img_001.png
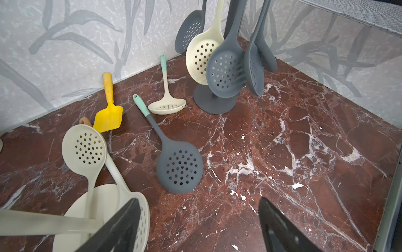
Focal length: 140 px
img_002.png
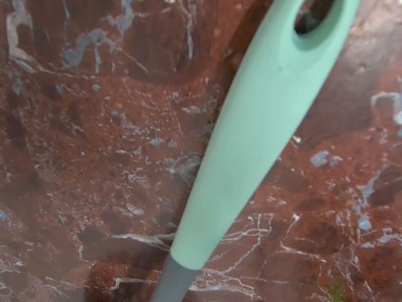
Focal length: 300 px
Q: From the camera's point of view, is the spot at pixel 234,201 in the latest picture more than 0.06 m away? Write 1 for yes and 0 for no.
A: 1
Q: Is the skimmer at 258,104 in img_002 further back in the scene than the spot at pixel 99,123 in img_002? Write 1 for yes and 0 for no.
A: 0
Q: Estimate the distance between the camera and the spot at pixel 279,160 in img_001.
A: Measured from the camera, the spot at pixel 279,160 in img_001 is 0.35 m away.
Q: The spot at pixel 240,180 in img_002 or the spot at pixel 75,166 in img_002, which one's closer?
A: Weighing the spot at pixel 75,166 in img_002 against the spot at pixel 240,180 in img_002 for camera distance, the nearer is the spot at pixel 240,180 in img_002.
